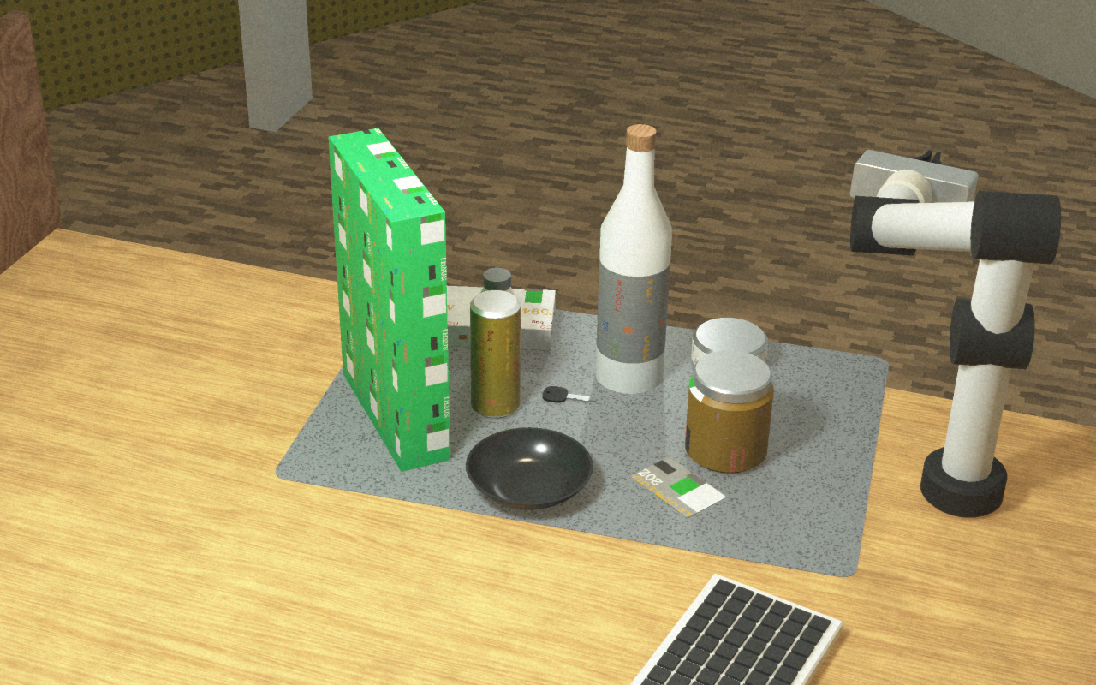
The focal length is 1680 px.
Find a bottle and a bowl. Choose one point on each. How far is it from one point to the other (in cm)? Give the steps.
Bottle: pixel (634, 276), depth ~ 176.4 cm
Bowl: pixel (529, 467), depth ~ 172.3 cm
Gap in the image plane ~ 22.7 cm
Depth gap = 176.4 - 172.3 = 4.1 cm
Total distance = sqrt(gap in the image plane**2 + depth gap**2) = sqrt(22.7**2 + 4.1**2) = 23.1 cm
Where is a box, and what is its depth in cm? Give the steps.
Location: (392, 296)
Edges: (384, 135), (404, 470)
Size in pixels = sqrt((404 - 384)**2 + (470 - 135)**2) = 336 px
Physical size ~ 34.1 cm
Distance = focal length * physical size / size in pixels = 1680 * 34.1 / 336 = 170.5 cm
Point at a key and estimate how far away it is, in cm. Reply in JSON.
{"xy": [562, 395], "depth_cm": 183.7}
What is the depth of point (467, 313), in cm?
192.5
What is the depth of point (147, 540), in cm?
162.4
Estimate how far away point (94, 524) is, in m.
1.644
